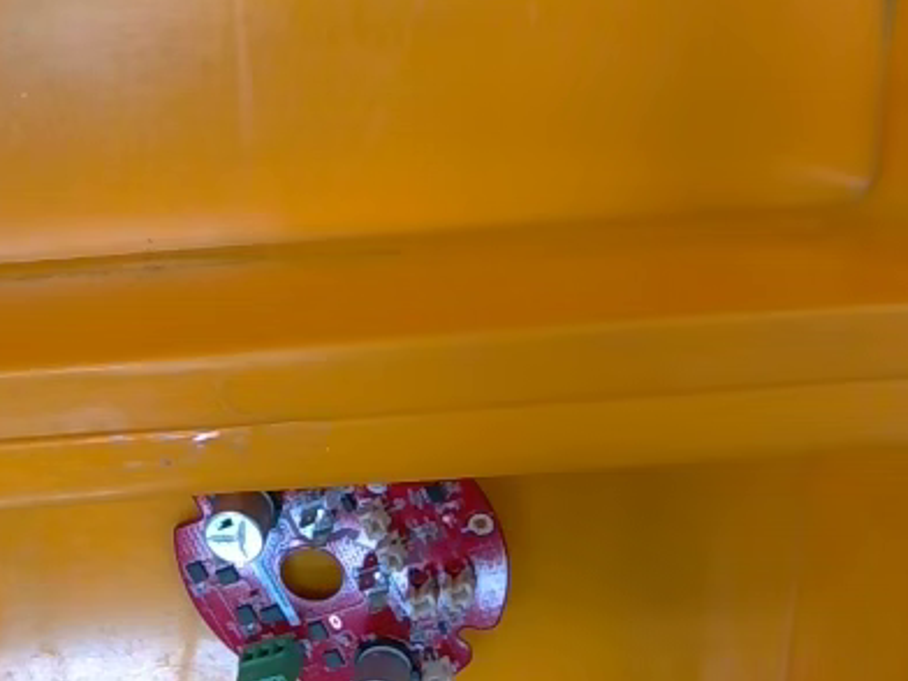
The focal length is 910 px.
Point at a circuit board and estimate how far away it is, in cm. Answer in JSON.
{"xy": [415, 570], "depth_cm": 24.6}
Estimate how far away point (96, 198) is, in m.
0.225
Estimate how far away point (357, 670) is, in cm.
25.2
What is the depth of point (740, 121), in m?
0.220
